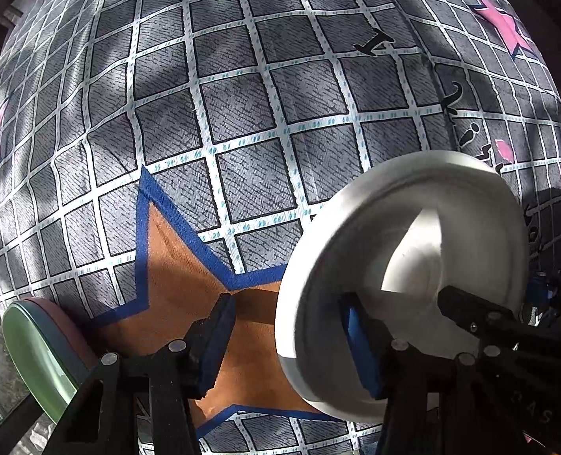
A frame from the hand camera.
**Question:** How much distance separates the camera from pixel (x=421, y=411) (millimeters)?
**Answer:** It's roughly 40 millimeters from the lens.

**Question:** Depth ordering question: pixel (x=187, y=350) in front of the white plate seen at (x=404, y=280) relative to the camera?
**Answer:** Yes.

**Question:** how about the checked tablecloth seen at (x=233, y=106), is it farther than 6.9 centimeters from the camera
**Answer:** Yes.

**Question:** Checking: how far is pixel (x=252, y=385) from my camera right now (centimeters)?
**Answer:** Somewhere near 13 centimeters.

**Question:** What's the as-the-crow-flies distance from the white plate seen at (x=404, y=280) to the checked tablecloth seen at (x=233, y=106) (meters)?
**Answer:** ~0.13 meters

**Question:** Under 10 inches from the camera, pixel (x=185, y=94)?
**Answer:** Yes.

